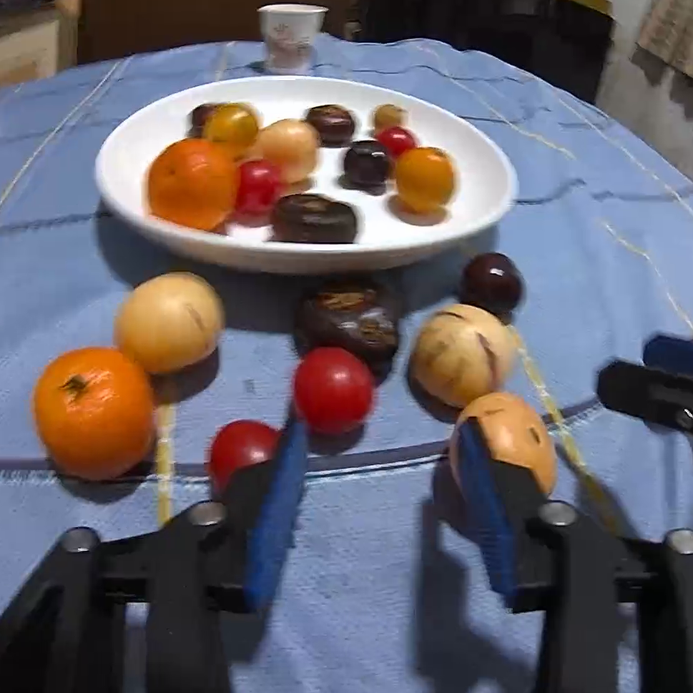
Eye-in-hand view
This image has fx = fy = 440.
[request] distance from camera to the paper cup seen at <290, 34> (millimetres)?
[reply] 407 millimetres
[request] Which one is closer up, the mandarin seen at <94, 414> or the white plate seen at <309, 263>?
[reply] the mandarin
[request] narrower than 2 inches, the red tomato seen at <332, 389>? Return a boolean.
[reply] true
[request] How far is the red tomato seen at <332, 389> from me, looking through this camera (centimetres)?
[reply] 14.3 centimetres
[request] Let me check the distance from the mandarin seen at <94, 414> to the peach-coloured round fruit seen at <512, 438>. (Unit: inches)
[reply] 4.9 inches
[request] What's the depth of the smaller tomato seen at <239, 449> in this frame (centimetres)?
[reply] 12.0 centimetres
